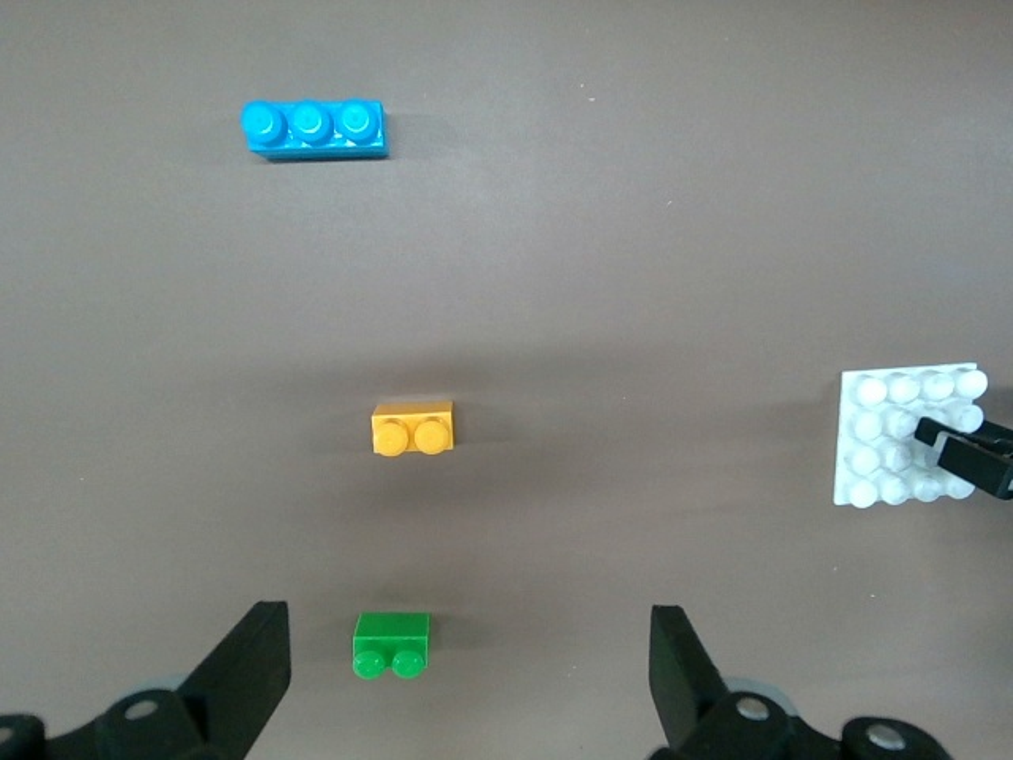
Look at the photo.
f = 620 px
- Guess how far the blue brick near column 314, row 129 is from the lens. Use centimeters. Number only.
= 41.8
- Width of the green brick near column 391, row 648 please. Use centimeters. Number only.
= 6.4
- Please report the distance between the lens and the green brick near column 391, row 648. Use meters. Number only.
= 0.518
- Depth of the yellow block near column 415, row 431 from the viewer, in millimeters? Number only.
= 480
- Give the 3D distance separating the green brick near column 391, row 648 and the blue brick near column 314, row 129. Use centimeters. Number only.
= 41.2
